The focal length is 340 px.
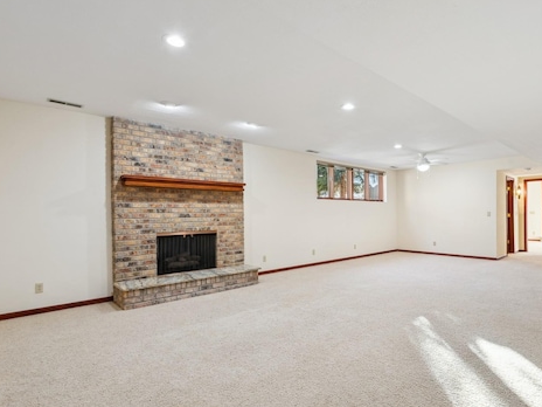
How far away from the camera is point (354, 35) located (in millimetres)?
2053

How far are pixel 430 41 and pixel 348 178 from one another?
21.3 ft

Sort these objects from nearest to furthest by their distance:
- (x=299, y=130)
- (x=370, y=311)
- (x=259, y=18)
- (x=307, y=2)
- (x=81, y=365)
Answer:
(x=307, y=2), (x=259, y=18), (x=81, y=365), (x=370, y=311), (x=299, y=130)

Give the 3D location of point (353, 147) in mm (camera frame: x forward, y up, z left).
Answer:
(6503, 1077, -1637)

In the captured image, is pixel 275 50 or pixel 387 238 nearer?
pixel 275 50

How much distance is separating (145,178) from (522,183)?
10771 mm

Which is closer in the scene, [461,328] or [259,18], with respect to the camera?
[259,18]

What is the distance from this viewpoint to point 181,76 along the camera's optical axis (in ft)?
11.0

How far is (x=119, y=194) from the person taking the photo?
4809mm

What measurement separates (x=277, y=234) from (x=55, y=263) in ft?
11.8

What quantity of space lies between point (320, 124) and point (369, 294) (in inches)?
99.9

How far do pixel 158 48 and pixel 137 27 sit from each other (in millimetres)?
307

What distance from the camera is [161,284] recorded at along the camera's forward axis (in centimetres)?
450

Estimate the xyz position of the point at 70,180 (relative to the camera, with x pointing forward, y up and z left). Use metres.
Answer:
(4.59, 0.28, 2.51)

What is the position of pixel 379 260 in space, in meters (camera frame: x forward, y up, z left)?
(7.88, -1.38, -2.65)

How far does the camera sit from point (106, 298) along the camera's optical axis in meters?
4.76

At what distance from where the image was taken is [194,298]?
470 cm

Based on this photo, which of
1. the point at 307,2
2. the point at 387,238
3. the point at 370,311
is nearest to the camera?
the point at 307,2

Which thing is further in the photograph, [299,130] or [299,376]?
[299,130]

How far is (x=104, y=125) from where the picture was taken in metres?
4.87

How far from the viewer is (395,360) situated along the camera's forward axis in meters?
2.47

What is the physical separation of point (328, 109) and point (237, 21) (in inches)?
81.3

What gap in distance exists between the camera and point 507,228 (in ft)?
27.7
